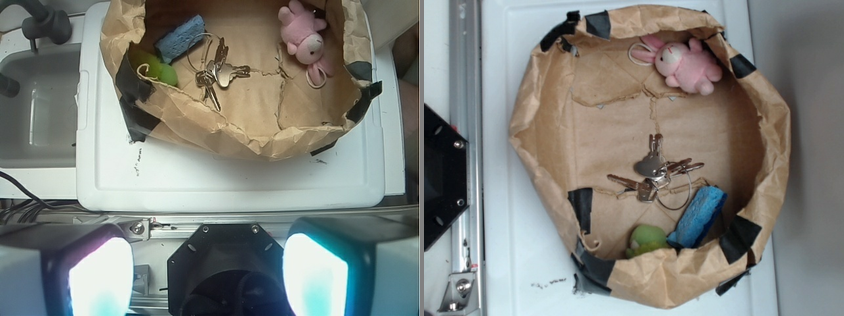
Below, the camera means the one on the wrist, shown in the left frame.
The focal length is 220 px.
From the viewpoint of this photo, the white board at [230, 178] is 278 mm away.
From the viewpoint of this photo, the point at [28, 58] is 315 mm away.
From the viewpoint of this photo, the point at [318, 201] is 273 mm away.
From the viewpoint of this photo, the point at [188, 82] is 286 mm away.
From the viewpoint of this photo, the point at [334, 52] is 256 mm away.
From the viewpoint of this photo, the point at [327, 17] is 233 mm away.
